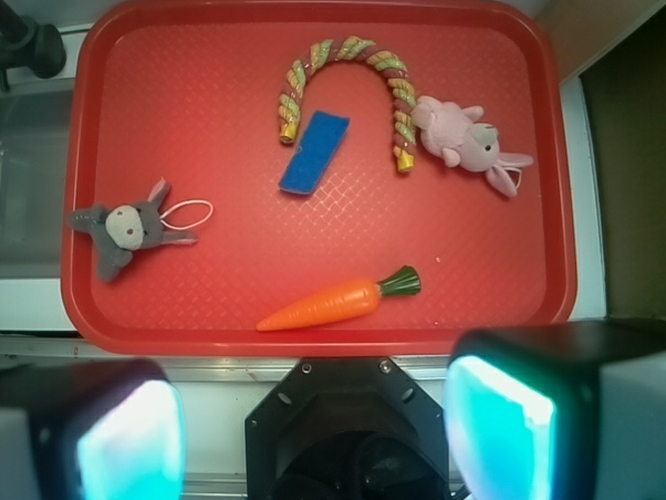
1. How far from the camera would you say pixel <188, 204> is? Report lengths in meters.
0.290m.
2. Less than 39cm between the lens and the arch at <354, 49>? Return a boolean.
True
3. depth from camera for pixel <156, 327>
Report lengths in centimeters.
28.2cm.
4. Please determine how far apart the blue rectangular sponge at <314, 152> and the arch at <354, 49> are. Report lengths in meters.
0.101m.
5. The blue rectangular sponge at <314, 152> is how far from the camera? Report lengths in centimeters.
27.8cm.
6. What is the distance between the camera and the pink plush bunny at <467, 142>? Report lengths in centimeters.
27.7cm.
